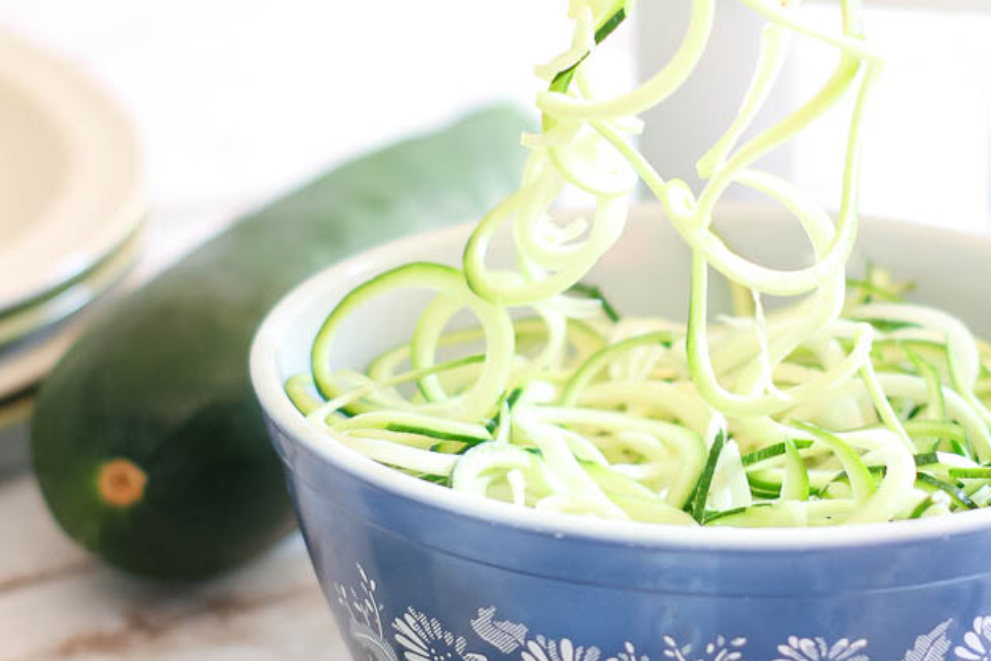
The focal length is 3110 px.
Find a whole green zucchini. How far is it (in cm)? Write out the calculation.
Pixel: (187, 357)
Endpoints: (68, 533), (495, 106)
Apparent size = √((495 − 68)² + (533 − 106)²) = 604 px
Actual size ≈ 16.0 cm
Depth = focal length × actual size ÷ apparent size = 3110 × 16.0 ÷ 604 = 82.4 cm
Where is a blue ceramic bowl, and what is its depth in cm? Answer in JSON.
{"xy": [731, 612], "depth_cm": 63.8}
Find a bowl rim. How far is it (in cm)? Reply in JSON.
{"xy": [736, 534], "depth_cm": 62.8}
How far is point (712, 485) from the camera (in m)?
0.670
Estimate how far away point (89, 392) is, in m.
0.824
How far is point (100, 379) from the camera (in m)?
0.826
